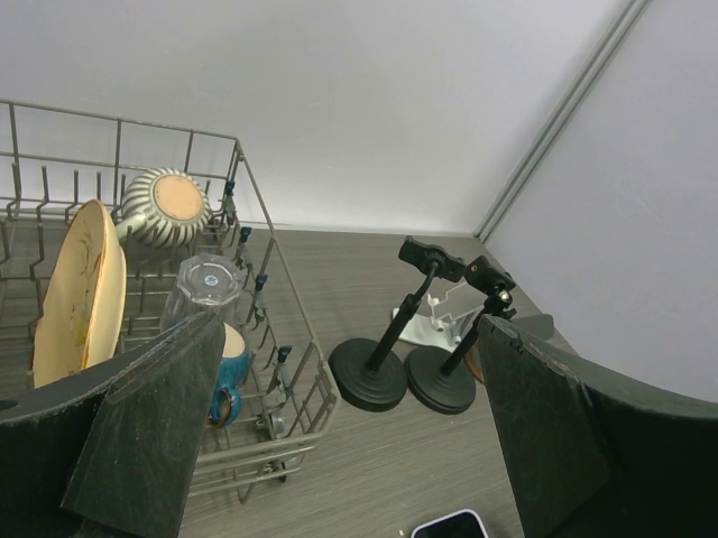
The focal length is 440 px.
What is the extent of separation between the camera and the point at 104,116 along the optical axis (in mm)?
543

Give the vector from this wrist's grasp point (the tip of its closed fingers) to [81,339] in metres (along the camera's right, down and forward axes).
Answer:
(-0.228, 0.038, 0.213)

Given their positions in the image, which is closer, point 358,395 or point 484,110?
point 358,395

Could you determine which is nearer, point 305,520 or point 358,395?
point 305,520

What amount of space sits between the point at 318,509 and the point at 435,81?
2.149 ft

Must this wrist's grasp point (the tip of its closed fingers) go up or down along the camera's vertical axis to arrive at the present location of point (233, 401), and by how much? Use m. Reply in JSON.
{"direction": "down", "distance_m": 0.095}

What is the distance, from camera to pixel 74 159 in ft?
1.891

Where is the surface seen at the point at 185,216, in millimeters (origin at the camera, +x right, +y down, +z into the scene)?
(-211, -66, 531)

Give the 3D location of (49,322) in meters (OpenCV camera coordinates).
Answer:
(-0.297, 0.049, 0.417)

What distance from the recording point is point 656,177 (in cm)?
75.7

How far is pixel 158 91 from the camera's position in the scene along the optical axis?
570 mm

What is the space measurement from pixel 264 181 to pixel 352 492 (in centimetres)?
49.4

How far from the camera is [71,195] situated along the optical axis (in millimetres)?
604

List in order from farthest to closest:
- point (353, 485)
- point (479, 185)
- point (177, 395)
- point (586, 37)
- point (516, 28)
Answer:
point (479, 185), point (586, 37), point (516, 28), point (353, 485), point (177, 395)

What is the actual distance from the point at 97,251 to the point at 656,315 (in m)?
0.842

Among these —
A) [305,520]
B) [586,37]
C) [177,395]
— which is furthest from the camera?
[586,37]

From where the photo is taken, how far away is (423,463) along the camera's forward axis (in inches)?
20.74

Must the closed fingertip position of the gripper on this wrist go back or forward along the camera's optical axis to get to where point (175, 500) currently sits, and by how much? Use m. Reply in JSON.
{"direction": "back", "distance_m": 0.039}

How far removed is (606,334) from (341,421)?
1.902ft

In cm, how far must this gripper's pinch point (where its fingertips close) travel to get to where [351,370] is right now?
43.7

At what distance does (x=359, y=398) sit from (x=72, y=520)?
49.0 cm

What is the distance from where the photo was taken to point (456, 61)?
2.378 ft

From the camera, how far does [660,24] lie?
0.752 meters

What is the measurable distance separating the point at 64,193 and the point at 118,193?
0.218 feet

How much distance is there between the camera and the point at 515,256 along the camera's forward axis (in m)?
1.008

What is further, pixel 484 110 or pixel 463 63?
pixel 484 110

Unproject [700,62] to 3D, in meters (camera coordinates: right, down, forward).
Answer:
(0.550, -0.338, 0.704)
